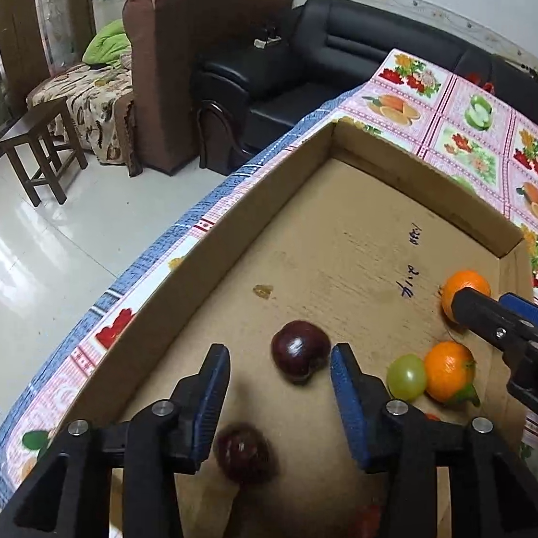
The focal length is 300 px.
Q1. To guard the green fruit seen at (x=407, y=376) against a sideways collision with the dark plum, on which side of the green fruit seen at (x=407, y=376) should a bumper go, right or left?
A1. Left

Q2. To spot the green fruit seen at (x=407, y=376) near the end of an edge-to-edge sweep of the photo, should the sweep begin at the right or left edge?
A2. Left

